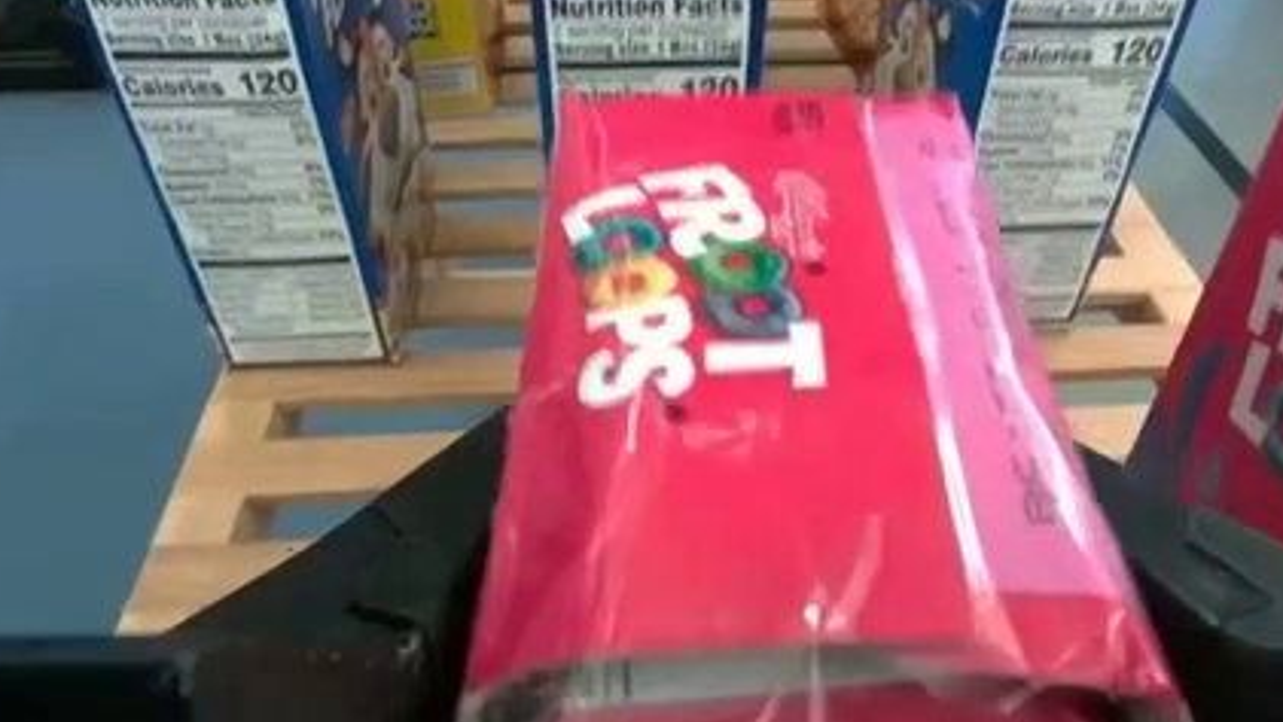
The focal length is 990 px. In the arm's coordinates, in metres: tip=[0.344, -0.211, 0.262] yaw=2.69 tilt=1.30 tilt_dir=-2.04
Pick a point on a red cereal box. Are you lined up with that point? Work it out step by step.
Red cereal box: at (815, 622)
Going straight down, the gripper lands at: (766, 430)
Gap right in the image ≈ -0.004 m
Gap up in the image ≈ -0.043 m
Image right, in the arm's axes = (cos(yaw), sin(yaw)) = (cos(2.69), sin(2.69)) = (-0.900, 0.436)
Image up, in the arm's axes = (-sin(yaw), cos(yaw)) = (-0.436, -0.900)
Move = gap right · image right + gap up · image up = -0.004 · (-0.900, 0.436) + (-0.043) · (-0.436, -0.900) = (0.022, 0.037) m
Goal = tip + move = (0.344, -0.211) + (0.022, 0.037) = (0.366, -0.174) m
Length of the move = √(0.022² + 0.037²) = 0.043 m
Lined up (within 0.02 m)? 0.043 ≥ 0.02, so no
